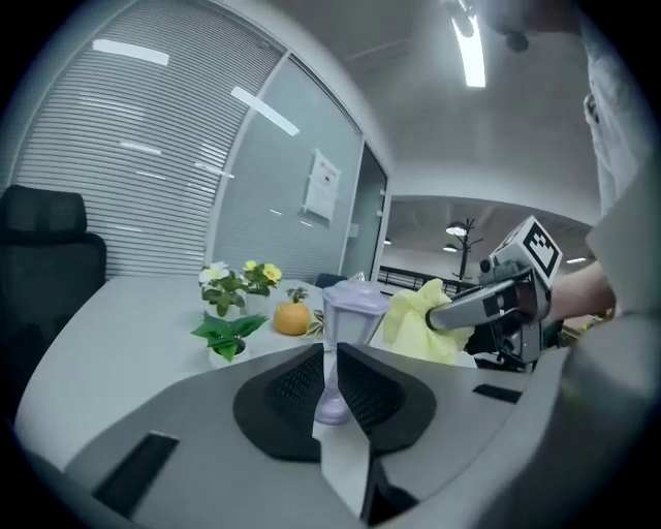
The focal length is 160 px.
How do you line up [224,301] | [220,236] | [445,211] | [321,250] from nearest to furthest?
[224,301]
[220,236]
[321,250]
[445,211]

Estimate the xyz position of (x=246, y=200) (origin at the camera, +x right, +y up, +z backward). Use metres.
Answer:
(-0.452, 0.349, -0.743)

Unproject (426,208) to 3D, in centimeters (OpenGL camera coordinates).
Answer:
(188.1, 113.3, -267.7)

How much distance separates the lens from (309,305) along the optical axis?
1.994 feet

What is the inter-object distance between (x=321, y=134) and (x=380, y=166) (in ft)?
4.109

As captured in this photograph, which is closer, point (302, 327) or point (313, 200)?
point (302, 327)

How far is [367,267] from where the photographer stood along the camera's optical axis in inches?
90.62

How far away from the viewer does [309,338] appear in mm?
360

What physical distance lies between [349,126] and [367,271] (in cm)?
186.0

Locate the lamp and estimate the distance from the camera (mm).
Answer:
(350,308), 146 mm

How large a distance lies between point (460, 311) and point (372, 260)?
2.217m

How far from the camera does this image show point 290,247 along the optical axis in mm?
1031

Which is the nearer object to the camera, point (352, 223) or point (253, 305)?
point (253, 305)

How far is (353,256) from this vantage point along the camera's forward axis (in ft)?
7.711

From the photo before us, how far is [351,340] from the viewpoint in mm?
153

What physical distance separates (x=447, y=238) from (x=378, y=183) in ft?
6.336

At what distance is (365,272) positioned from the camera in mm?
2309

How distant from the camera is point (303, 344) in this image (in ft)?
1.077
